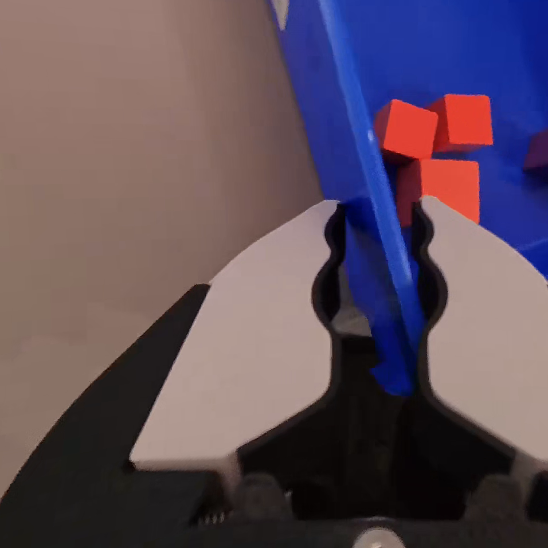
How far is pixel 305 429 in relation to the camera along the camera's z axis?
0.07m

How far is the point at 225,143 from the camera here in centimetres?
18.6

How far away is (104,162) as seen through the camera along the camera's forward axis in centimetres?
18.3

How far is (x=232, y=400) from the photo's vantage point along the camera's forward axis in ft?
0.25

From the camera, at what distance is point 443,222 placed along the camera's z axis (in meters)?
0.10

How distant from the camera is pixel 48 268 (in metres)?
0.18

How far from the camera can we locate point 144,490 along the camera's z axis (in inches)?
2.62

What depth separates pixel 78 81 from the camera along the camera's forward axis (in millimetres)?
180
